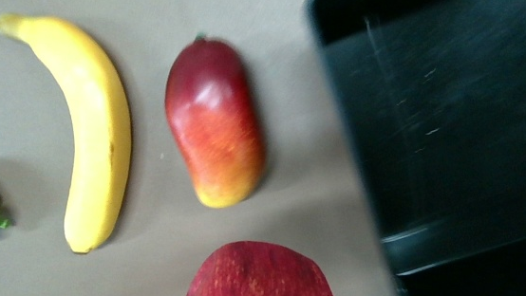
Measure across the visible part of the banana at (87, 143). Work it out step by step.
Actual span ≈ 16.3 cm
Edges: (46, 16), (114, 224)
Apparent span = √((114 - 46)² + (224 - 16)²) = 219 px
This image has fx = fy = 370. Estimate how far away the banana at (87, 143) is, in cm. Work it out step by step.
Depth = focal length · actual span / apparent span = 370 · 16.3 / 219 = 27.5 cm
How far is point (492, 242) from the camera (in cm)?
31.3
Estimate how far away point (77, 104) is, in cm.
26.1
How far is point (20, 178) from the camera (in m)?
0.311
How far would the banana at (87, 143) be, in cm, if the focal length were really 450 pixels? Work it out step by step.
Depth = focal length · actual span / apparent span = 450 · 16.3 / 219 = 33.5 cm
